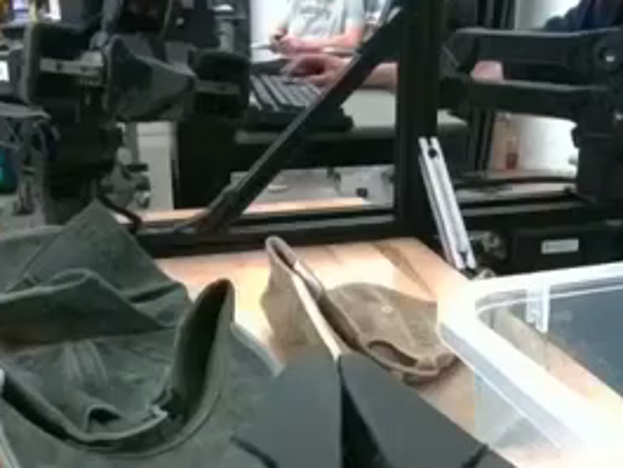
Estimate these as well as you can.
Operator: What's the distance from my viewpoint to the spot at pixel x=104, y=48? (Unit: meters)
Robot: 0.558 meters
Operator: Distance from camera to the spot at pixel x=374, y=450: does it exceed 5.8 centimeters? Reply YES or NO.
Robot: YES
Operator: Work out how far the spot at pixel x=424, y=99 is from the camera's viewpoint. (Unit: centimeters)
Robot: 79.8 centimeters
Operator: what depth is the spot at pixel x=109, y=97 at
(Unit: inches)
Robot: 22.1 inches
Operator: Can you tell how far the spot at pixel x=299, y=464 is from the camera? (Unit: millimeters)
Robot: 71 millimeters
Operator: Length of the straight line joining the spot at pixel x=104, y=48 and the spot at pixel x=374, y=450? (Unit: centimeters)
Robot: 52.9 centimeters
